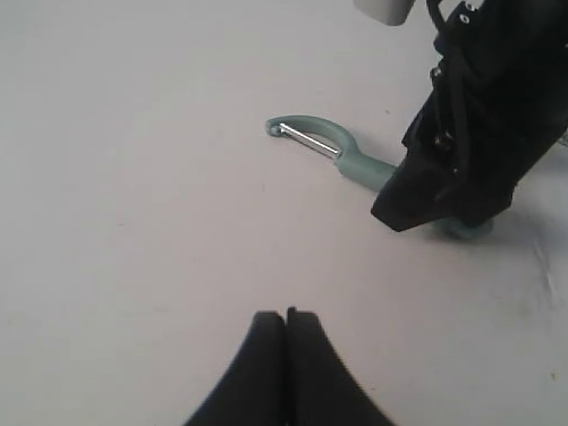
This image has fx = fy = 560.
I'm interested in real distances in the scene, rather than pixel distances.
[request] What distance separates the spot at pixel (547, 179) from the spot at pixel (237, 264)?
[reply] 0.203 meters
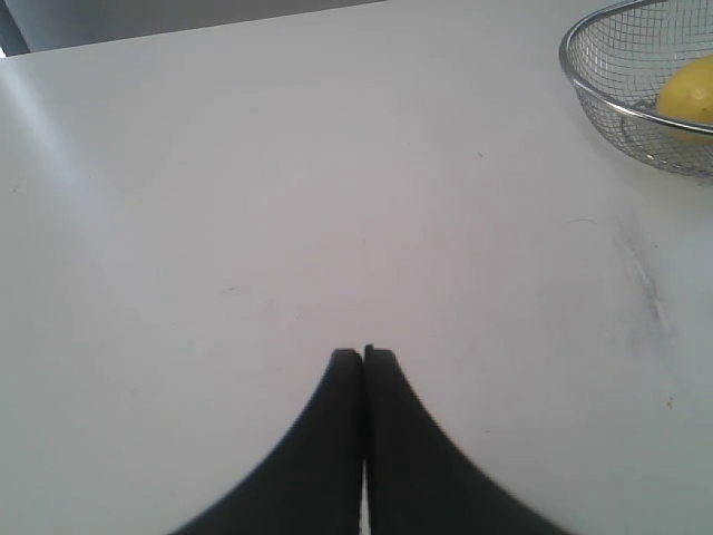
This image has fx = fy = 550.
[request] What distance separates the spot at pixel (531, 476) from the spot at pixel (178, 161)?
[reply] 0.340 meters
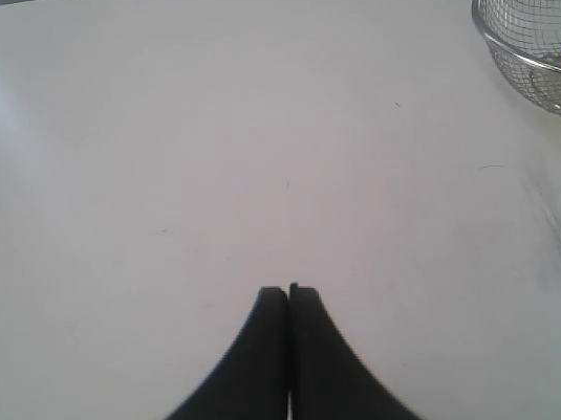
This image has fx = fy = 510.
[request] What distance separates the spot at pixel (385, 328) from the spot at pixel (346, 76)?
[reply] 0.249 meters
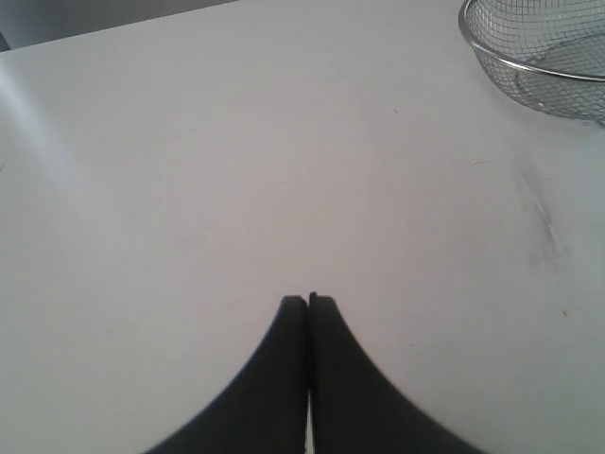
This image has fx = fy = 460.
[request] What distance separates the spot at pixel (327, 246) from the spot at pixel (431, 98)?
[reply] 0.189 meters
